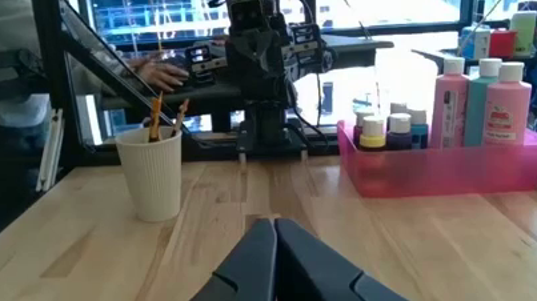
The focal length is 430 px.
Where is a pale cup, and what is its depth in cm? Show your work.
Position in the image: (157, 176)
Opposite edges: (124, 174), (180, 174)
Size in pixels = 180 - 124 = 56 px
True size ≈ 6.9 cm
Depth = focal length × true size / size in pixels = 430 × 6.9 / 56 = 53.0 cm
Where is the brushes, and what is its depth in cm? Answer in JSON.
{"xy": [156, 120], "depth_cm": 53.5}
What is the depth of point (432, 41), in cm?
360.9
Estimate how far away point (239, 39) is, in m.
0.57
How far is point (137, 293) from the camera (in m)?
0.41
